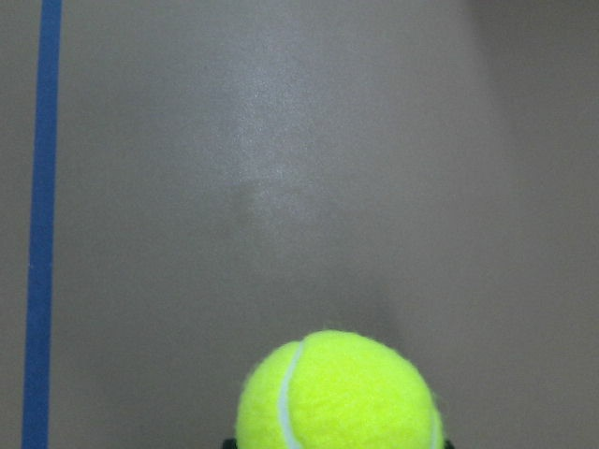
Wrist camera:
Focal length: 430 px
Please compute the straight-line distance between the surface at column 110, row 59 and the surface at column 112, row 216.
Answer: 9.5 centimeters
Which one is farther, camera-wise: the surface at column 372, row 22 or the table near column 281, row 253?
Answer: the surface at column 372, row 22
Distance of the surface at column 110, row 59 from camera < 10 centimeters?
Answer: no
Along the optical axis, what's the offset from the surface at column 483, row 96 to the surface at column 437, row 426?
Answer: -12.6 centimeters
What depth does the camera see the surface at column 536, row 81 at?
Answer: 26.6 centimeters
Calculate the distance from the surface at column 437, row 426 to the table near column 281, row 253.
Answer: 11.2 centimeters
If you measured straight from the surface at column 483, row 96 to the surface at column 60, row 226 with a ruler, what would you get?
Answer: 24.7 centimeters
